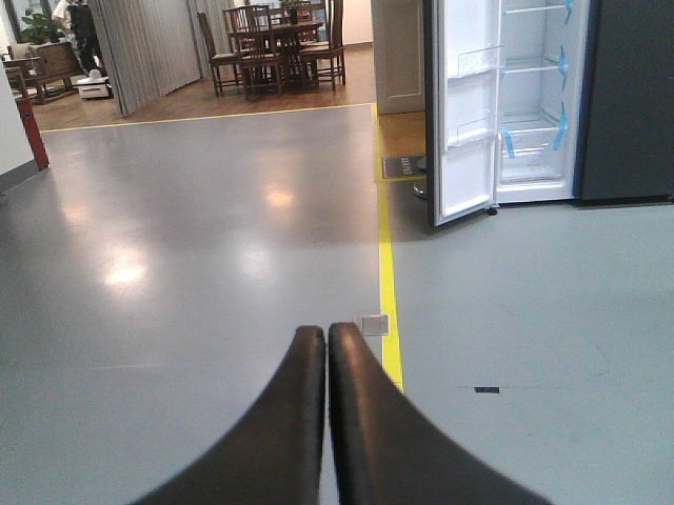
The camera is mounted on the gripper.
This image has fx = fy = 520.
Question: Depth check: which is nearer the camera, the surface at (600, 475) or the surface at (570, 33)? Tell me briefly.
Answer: The surface at (600, 475) is nearer the lens.

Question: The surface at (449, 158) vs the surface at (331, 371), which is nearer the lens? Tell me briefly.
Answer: Should be the surface at (331, 371).

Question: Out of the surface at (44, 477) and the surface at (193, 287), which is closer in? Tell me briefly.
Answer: the surface at (44, 477)

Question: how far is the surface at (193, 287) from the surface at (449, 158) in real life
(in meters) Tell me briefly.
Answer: Estimated: 1.16 m.

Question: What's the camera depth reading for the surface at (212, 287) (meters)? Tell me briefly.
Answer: The surface at (212, 287) sits about 2.06 m away.

